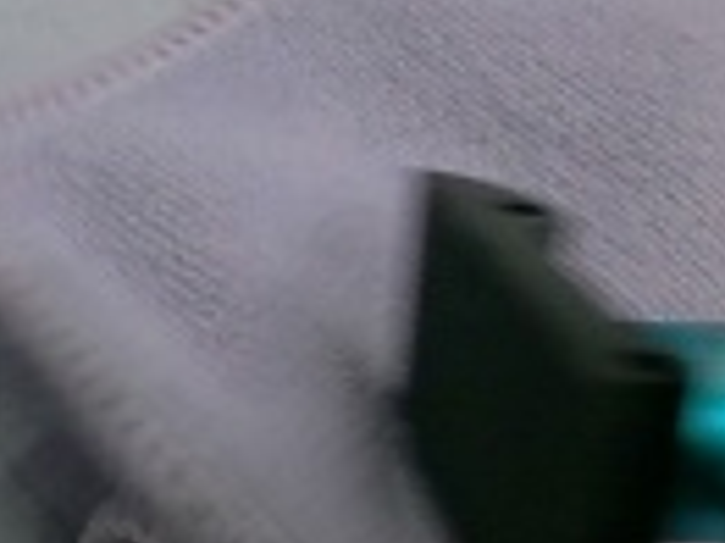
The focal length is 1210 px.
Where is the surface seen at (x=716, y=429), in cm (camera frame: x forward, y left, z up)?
(8.2, -2.1, -1.0)

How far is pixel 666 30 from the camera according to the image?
153mm

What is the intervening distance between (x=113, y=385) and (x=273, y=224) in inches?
1.03

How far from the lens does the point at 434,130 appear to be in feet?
0.431

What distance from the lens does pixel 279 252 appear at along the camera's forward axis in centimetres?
11.1

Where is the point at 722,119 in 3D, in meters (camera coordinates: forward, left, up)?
(0.147, -0.039, 0.017)

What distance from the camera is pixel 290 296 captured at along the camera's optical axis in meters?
0.108

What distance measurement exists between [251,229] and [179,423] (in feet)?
0.078

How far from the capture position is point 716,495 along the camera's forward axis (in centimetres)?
8.2

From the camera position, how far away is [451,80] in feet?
0.447

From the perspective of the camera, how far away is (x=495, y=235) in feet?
0.306

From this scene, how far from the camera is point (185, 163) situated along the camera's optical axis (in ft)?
0.372

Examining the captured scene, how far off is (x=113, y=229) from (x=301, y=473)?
2.7cm

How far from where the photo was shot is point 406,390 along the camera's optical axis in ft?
0.338

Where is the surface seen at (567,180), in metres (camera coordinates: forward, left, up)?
(0.134, -0.020, 0.010)

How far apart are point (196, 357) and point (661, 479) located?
36 mm
